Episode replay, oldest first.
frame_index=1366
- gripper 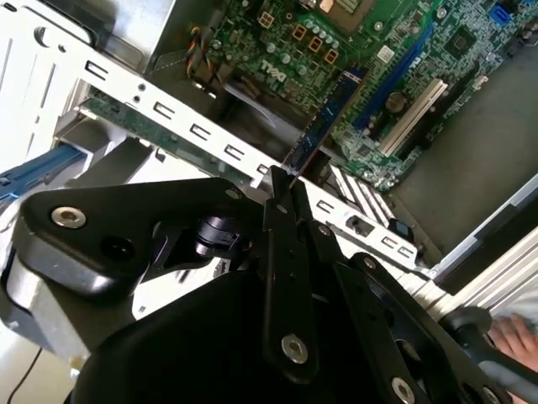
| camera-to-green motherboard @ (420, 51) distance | 12.3 inches. |
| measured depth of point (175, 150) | 11.5 inches. |
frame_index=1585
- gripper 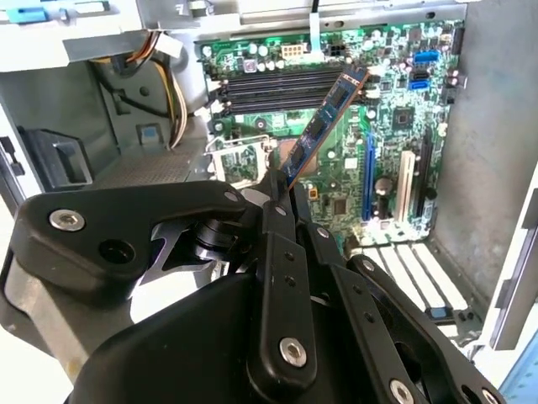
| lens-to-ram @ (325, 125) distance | 5.8 inches. |
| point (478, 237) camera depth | 12.5 inches. |
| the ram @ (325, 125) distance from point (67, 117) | 8.6 inches. |
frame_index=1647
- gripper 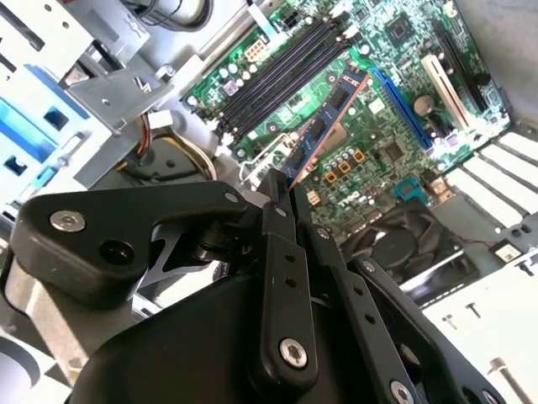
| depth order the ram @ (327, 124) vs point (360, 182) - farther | Point (360, 182). |
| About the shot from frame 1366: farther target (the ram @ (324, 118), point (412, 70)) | Point (412, 70). |
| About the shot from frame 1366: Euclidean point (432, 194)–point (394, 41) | 5.9 inches. |
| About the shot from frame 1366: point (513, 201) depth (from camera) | 8.5 inches. |
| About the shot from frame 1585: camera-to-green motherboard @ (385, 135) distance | 13.7 inches. |
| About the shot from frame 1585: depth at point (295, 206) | 5.5 inches. |
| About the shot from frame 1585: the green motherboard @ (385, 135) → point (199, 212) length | 11.8 inches. |
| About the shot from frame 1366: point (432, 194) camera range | 12.6 inches. |
